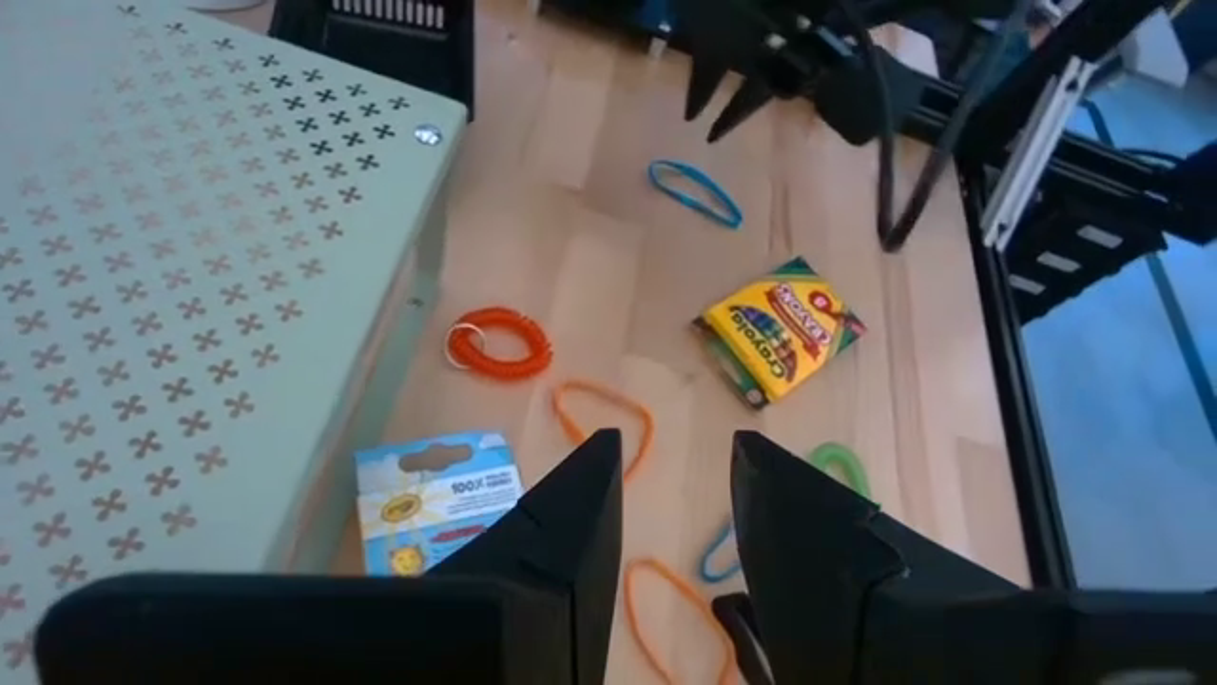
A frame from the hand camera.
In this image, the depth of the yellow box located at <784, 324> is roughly 16 inches.
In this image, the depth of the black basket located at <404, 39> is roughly 17 inches.
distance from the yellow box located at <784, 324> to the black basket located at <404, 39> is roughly 13 inches
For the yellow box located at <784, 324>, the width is 3 inches.
